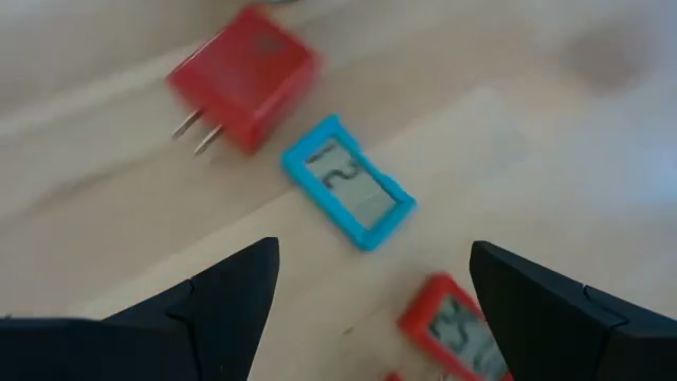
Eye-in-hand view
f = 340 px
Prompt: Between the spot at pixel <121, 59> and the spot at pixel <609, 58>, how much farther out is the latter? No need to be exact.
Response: It's 61 millimetres deeper.

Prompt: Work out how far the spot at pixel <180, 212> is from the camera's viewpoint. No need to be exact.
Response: Looks like 163 millimetres.

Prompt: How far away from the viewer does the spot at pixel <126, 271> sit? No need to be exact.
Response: Estimated at 154 millimetres.

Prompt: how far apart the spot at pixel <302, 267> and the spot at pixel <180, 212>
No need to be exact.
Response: About 64 millimetres, straight-line.

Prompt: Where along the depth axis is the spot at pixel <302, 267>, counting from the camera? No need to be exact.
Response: About 169 millimetres.

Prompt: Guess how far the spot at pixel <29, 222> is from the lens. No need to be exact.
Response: The spot at pixel <29, 222> sits about 150 millimetres away.

